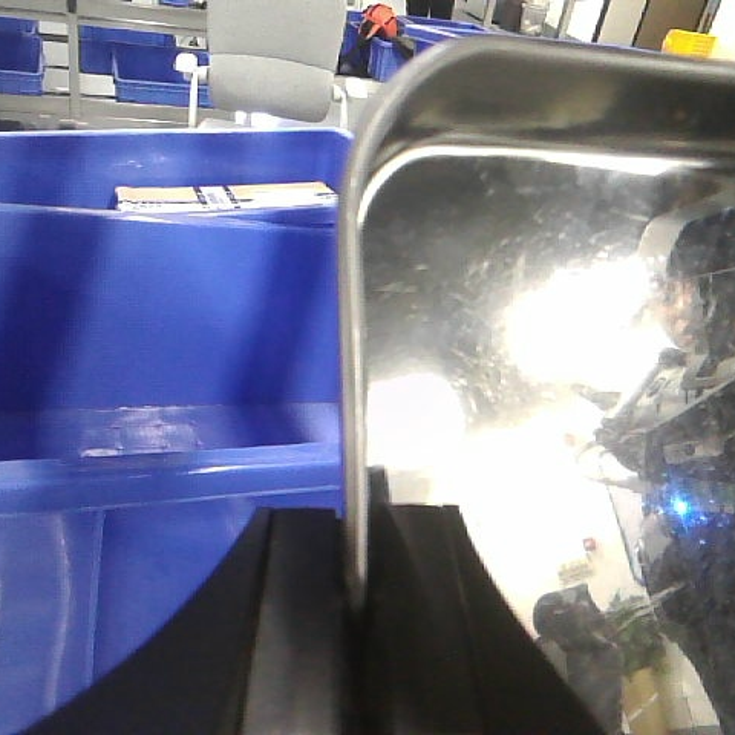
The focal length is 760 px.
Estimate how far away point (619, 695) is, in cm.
19.7
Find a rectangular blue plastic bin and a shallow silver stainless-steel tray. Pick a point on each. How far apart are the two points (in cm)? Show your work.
Rectangular blue plastic bin: pixel (103, 383), depth ≈ 58.9 cm
Shallow silver stainless-steel tray: pixel (596, 256), depth ≈ 19.3 cm
Gap across the image ≈ 25.6 cm
Depth gap = 58.9 - 19.3 = 39.6 cm
Straight-line distance = sqrt(gap across the image^2 + depth gap^2) = sqrt(25.6^2 + 39.6^2) = 47.2 cm
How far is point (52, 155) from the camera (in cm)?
72.1
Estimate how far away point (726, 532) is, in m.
0.21
